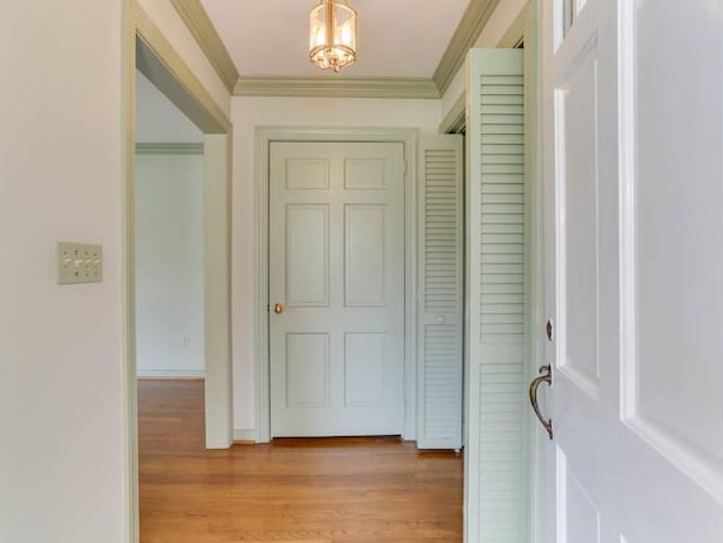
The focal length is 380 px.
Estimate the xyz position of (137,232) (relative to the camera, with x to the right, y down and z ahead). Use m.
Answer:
(-2.41, -0.42, 4.02)

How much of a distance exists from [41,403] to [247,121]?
2.17 meters

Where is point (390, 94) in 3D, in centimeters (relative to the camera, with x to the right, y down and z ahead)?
(20, -123, 265)

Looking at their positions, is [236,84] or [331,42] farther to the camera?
[236,84]

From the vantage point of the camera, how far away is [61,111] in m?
1.04

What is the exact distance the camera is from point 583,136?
2.51 ft

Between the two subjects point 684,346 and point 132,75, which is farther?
point 132,75

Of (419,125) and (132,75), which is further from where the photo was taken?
(419,125)

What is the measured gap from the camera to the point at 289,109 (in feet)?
8.65

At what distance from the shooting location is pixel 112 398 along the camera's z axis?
4.13ft

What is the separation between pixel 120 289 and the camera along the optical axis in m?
1.31

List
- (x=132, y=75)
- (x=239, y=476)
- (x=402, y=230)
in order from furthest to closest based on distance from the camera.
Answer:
(x=402, y=230) → (x=239, y=476) → (x=132, y=75)

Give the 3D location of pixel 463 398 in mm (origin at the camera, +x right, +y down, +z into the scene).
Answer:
(685, 860, 2577)

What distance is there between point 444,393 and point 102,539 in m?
1.96

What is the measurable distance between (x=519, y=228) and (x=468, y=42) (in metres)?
1.28

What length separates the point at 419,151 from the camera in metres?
2.60

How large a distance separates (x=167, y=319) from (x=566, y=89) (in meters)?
4.24

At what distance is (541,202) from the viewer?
1.20 meters

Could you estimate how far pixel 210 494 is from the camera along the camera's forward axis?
2.04m

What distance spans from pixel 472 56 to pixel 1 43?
1380 millimetres

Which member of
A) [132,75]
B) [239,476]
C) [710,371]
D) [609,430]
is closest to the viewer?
[710,371]

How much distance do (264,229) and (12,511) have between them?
1.96m

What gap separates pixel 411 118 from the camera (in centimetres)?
270
